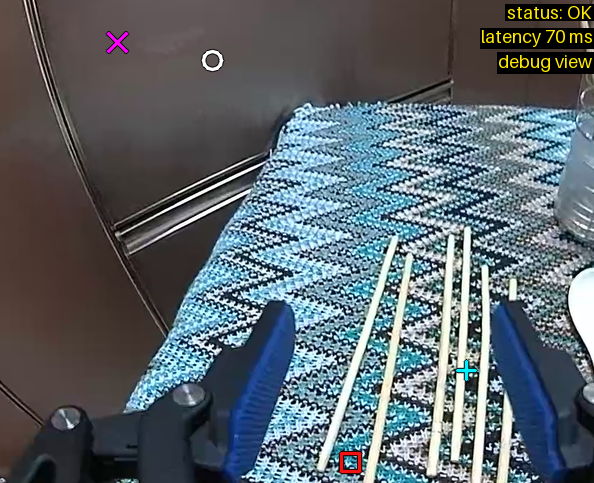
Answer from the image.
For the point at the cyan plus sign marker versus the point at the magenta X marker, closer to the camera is the point at the cyan plus sign marker.
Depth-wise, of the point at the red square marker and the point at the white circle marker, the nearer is the point at the red square marker.
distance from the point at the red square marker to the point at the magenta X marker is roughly 39.9cm
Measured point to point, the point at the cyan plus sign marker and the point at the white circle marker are 38.6cm apart.
